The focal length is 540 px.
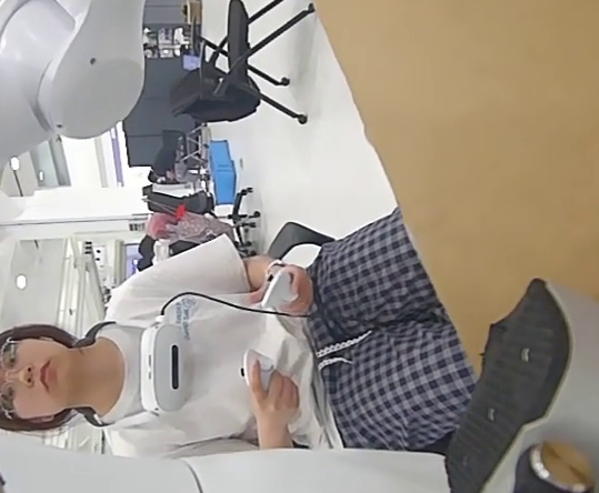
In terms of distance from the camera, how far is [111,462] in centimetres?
27.1

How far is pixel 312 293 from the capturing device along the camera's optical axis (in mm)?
983

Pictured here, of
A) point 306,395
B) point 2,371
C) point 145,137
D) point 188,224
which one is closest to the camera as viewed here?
point 2,371

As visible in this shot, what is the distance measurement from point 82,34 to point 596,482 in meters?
0.414

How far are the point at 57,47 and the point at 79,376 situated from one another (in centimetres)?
63.4

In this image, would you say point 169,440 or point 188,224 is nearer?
point 169,440

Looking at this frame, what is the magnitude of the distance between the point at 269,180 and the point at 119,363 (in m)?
2.976

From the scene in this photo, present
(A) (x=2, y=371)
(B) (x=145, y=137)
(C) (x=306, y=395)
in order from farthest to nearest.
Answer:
(B) (x=145, y=137) > (C) (x=306, y=395) > (A) (x=2, y=371)

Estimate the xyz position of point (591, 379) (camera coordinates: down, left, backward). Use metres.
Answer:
(0.020, -0.043, -0.079)

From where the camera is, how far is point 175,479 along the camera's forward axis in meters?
0.261

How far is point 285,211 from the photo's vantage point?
344.1 cm

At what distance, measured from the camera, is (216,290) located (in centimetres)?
98.7

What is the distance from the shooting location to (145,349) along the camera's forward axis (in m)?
0.890

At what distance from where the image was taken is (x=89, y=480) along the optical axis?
248 mm

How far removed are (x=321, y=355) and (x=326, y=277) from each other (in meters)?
0.144

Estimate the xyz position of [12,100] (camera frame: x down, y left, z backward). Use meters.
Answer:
(-0.114, 0.225, -0.399)

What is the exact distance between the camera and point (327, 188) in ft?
8.725

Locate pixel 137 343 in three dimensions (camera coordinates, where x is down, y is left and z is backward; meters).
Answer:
(0.175, 0.297, -0.914)

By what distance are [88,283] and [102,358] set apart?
16.714ft

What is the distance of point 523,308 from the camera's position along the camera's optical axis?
0.322ft

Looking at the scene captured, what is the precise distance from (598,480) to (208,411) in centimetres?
90.8

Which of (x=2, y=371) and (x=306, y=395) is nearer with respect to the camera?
(x=2, y=371)
